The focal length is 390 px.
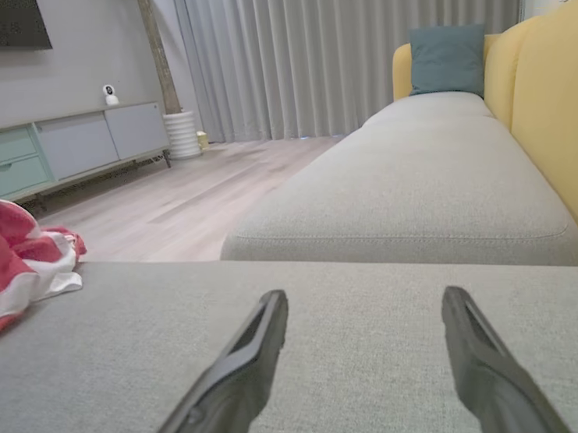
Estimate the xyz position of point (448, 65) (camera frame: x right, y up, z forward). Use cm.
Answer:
(101.2, 96.2, 243.9)

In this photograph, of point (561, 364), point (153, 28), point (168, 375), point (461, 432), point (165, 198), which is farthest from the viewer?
point (153, 28)

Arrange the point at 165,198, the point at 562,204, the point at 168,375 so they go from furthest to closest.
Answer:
the point at 165,198, the point at 562,204, the point at 168,375

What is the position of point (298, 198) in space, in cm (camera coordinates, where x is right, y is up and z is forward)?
(1.7, 3.1, 68.6)

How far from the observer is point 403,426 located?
17.5 centimetres

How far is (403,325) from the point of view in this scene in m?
0.26

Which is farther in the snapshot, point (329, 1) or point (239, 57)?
point (239, 57)

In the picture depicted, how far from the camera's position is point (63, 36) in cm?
302.2

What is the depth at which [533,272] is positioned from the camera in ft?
1.00

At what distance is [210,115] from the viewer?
170.15 inches

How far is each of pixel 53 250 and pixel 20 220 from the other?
4.3cm

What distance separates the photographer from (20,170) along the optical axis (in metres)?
2.31

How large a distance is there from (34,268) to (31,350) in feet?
0.44

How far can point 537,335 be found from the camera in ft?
0.71

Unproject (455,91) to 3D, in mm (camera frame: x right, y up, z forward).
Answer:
(1062, 805, 2430)

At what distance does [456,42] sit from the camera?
2.45 metres

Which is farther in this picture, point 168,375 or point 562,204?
point 562,204

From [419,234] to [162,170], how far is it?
3015 mm

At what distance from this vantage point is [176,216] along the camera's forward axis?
2.02 meters

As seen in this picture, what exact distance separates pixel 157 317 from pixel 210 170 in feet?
9.04

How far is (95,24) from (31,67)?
0.69 meters

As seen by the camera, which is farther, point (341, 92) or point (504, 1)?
point (341, 92)

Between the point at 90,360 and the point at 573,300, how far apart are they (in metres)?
0.36
